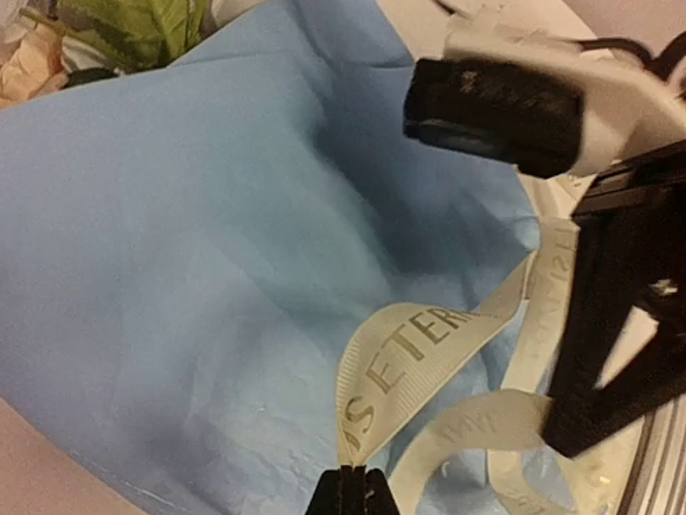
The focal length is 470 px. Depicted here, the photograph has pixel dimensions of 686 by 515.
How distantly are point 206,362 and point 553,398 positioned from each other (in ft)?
0.36

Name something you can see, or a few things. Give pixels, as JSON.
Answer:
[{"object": "cream lettered fabric ribbon", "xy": [411, 354]}]

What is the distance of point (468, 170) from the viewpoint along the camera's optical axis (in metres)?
0.23

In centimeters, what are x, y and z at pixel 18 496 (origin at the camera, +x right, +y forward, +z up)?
(-13.1, 14.4, -9.7)

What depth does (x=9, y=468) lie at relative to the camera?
14.6 cm

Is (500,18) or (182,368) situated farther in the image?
(500,18)

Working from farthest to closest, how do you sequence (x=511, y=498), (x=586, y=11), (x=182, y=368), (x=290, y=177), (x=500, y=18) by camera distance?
(x=586, y=11), (x=500, y=18), (x=511, y=498), (x=290, y=177), (x=182, y=368)

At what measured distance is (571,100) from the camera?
0.387 feet

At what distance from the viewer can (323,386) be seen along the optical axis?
16.0cm

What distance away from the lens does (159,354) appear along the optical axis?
0.13 m

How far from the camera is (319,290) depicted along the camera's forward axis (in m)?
0.16

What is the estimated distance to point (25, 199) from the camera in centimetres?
11.2

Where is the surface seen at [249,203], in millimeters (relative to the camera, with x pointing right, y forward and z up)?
(-30, 149, 17)

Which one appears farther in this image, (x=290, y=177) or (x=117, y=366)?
(x=290, y=177)

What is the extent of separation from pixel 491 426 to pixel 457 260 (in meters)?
0.09

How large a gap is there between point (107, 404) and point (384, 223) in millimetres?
120

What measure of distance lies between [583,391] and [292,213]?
11.1cm

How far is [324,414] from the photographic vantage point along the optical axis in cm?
16.0
